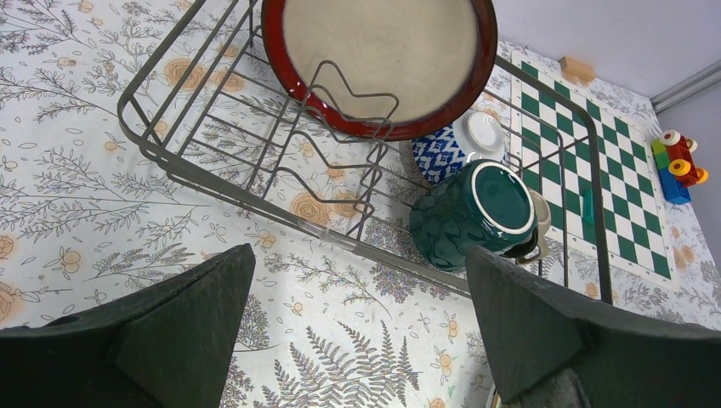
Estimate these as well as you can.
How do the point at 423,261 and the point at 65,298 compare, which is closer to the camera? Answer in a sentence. Of the point at 423,261 and the point at 65,298, the shallower in depth is the point at 65,298.
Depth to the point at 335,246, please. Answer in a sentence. Measured from the camera, the point at 335,246 is 357 mm away.
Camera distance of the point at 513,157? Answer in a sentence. From the viewpoint of this photo, the point at 513,157 is 512 mm away.
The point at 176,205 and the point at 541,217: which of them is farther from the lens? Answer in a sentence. Of the point at 176,205 and the point at 541,217, the one sitting further away is the point at 541,217.
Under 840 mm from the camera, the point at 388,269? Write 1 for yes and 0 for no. 1
